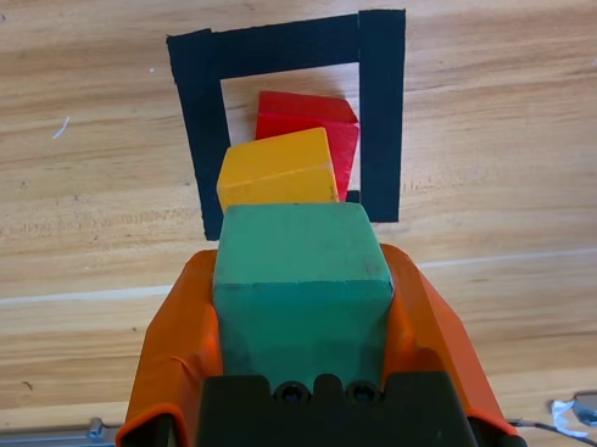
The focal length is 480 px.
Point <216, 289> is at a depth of 10.6 centimetres.
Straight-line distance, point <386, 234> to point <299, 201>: 11.3 centimetres.
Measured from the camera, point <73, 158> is 23.0 centimetres away.
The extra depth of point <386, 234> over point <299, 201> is 10.2 centimetres.
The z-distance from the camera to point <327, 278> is 10.8 centimetres.
